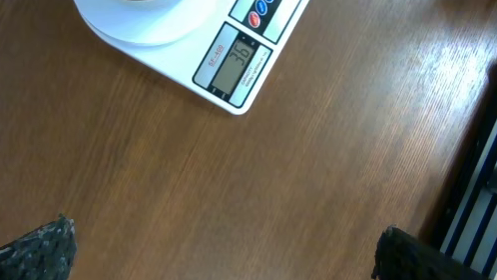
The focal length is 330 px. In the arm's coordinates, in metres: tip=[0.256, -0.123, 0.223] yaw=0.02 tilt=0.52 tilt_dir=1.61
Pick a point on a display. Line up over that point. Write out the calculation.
Display: at (233, 60)
Spot straight below the gripper: (232, 175)
Offset right in the image ≈ -0.001 m
Offset up in the image ≈ 0.113 m
Image right, in the arm's axes = (cos(yaw), sin(yaw)) = (cos(0.02), sin(0.02)) = (1.000, 0.020)
Image up, in the arm's axes = (-sin(yaw), cos(yaw)) = (-0.020, 1.000)
Move = offset right × image right + offset up × image up = -0.001 × (1.000, 0.020) + 0.113 × (-0.020, 1.000) = (-0.003, 0.113) m
Goal = tip + move = (0.256, -0.123) + (-0.003, 0.113) = (0.253, -0.010) m
Length of the move = √((-0.003)² + 0.113²) = 0.113 m
Already lined up (within 0.02 m)? 0.113 ≥ 0.02, so no
